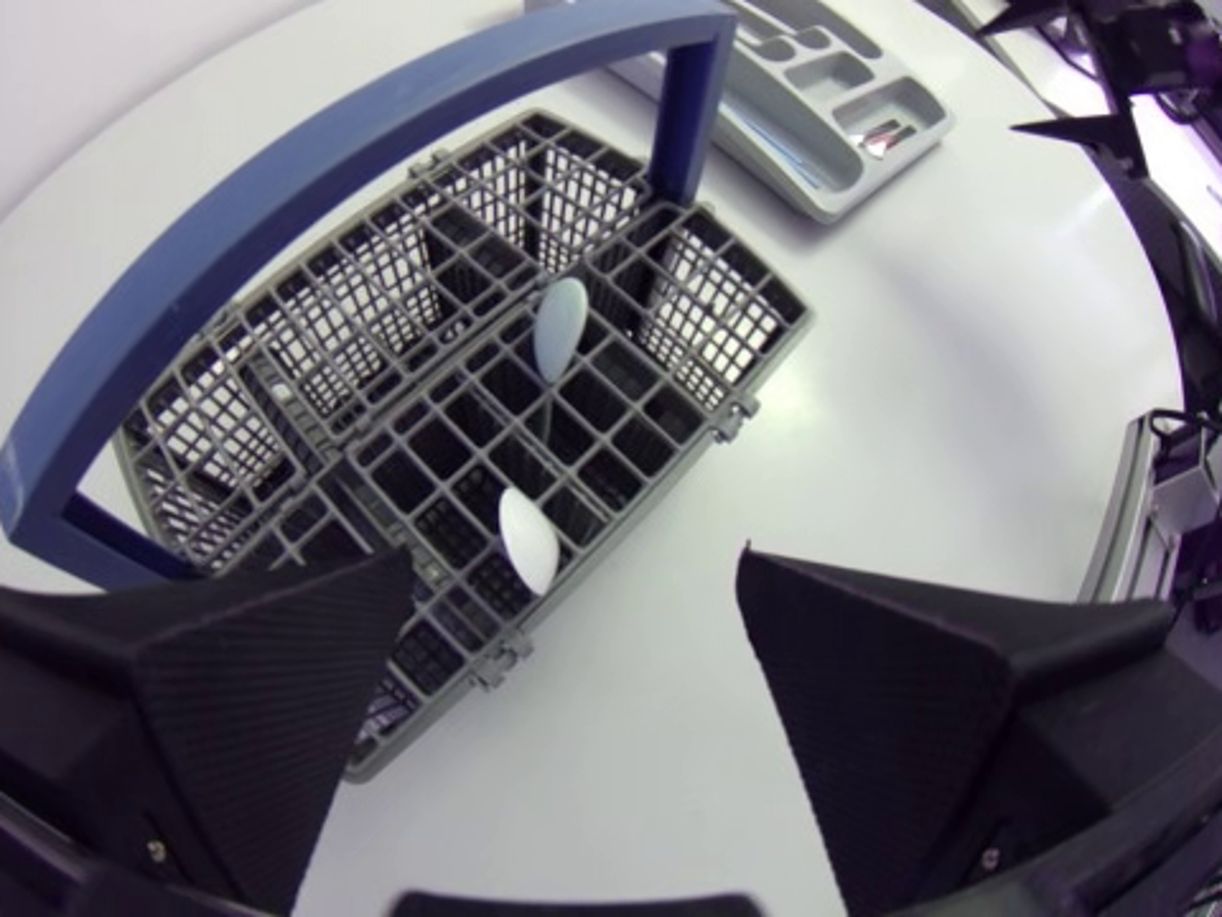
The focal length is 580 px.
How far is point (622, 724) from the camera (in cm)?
24.4
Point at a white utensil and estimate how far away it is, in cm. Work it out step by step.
Position in the image: (528, 531)
Endpoints: (513, 489), (547, 590)
Apparent span = sqrt((547 - 513)^2 + (590 - 489)^2) = 107 px
Actual span ≈ 2.6 cm
Depth = focal length * actual span / apparent span = 580 * 2.6 / 107 = 14.1 cm
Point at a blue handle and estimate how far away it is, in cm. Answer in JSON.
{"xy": [551, 47], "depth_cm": 9.5}
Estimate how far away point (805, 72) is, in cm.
40.0
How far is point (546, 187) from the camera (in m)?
0.204
